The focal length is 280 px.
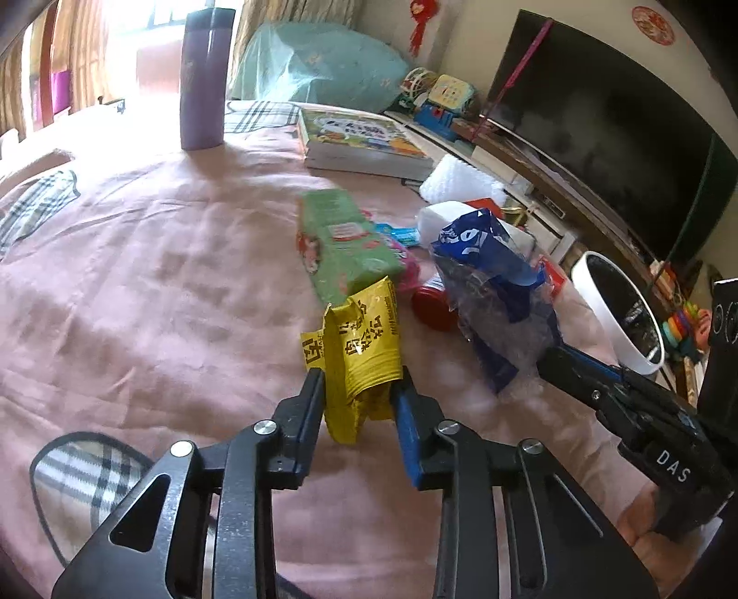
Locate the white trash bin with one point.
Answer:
(618,313)

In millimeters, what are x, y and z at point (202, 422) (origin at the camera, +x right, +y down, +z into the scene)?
(-73, 58, 113)

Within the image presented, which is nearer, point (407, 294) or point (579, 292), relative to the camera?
point (407, 294)

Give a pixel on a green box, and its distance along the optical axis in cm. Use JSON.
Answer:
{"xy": [341, 244], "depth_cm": 14.8}

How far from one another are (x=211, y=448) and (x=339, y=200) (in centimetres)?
15.7

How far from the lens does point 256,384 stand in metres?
0.133

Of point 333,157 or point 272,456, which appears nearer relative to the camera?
point 272,456

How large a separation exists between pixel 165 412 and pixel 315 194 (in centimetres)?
15.7

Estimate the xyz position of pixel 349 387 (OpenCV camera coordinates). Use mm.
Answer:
(-3, 34, 110)

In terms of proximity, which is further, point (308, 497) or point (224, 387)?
point (224, 387)

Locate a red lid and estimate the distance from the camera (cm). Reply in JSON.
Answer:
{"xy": [429, 304], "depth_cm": 17.5}

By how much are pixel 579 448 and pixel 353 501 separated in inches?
6.67

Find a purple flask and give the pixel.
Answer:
(203, 78)

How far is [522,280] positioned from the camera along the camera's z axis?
0.382ft

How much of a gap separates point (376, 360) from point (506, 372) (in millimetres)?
86

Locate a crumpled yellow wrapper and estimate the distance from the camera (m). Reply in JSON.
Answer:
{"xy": [364, 345], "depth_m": 0.113}

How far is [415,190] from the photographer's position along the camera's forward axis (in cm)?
30.6

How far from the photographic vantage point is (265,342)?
0.150 meters

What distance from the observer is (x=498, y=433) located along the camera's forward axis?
14.2 centimetres

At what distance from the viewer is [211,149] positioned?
284mm

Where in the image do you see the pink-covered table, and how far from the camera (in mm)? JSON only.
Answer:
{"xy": [152, 258], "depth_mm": 164}

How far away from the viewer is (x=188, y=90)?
21.7 centimetres

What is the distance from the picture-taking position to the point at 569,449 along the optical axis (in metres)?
0.138
